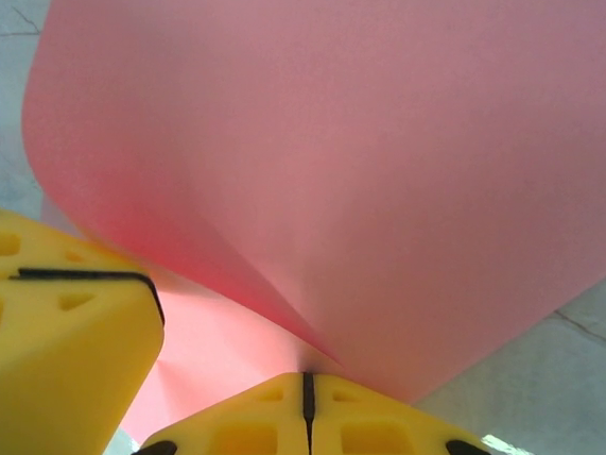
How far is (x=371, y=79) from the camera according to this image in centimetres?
6.0

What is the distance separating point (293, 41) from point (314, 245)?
0.034m

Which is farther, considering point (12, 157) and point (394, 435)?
point (12, 157)

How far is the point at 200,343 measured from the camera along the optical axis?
10.3 centimetres

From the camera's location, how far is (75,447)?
6.2cm

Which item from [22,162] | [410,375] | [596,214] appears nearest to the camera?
[596,214]

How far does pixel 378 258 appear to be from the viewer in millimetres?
72

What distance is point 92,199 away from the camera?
0.099 meters

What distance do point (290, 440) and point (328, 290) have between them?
2.7 cm

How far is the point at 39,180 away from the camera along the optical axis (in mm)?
106

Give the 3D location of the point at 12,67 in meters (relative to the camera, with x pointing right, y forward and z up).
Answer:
(-0.065, 0.093, 0.036)

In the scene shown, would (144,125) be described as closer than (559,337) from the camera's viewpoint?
No

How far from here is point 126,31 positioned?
7.6 centimetres

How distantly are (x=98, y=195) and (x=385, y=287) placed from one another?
7.0 cm

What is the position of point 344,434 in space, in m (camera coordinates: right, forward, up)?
(0.007, 0.068, -0.034)

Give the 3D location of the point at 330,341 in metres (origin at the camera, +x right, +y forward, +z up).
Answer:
(0.006, 0.084, -0.023)

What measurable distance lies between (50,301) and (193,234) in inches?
1.25

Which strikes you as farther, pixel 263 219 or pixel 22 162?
pixel 22 162

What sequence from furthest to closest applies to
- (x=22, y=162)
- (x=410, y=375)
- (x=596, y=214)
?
(x=22, y=162) → (x=410, y=375) → (x=596, y=214)

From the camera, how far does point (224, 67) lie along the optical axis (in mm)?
70

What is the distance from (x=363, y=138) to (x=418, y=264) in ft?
0.073

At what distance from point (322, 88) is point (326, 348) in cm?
5.1

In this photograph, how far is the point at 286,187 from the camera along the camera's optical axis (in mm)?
74
